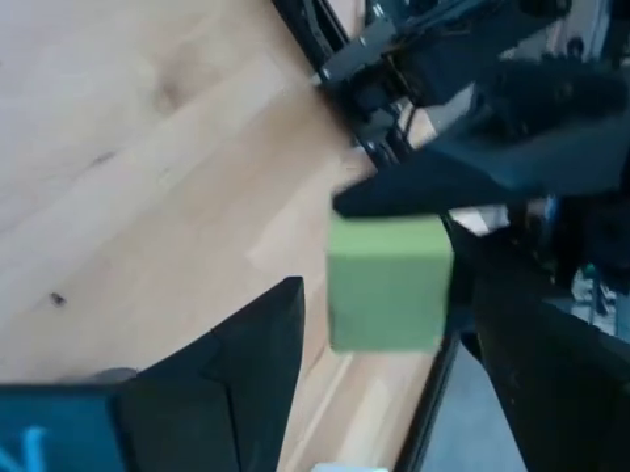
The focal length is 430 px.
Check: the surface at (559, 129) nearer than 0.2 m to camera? Yes.
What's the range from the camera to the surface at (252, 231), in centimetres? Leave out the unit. 43.6
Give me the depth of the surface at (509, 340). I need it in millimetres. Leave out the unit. 84
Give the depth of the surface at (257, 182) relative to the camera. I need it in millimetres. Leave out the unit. 452
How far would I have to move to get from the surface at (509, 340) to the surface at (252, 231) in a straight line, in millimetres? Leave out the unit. 367
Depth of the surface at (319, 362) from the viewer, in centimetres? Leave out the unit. 46.9
